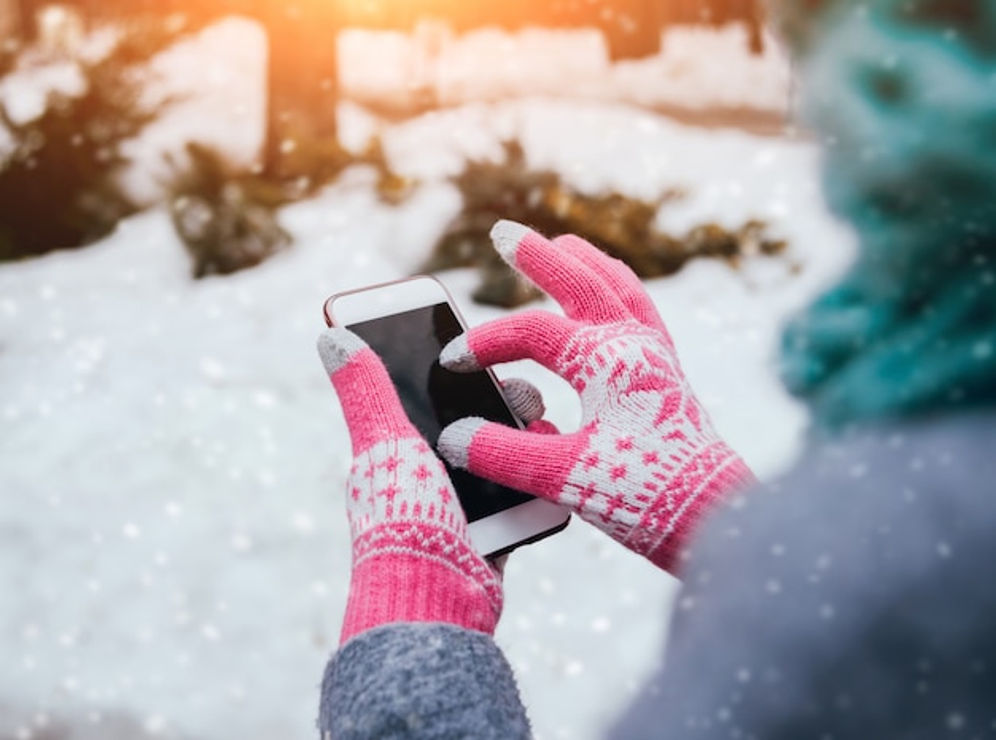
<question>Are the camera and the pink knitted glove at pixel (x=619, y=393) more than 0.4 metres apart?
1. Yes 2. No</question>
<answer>1. Yes</answer>
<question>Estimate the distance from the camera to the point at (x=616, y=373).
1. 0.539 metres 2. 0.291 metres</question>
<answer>1. 0.539 metres</answer>
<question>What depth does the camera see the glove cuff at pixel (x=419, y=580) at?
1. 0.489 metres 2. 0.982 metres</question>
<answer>1. 0.489 metres</answer>
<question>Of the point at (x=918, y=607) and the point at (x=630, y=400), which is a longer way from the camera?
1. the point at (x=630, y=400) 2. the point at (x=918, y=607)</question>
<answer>1. the point at (x=630, y=400)</answer>
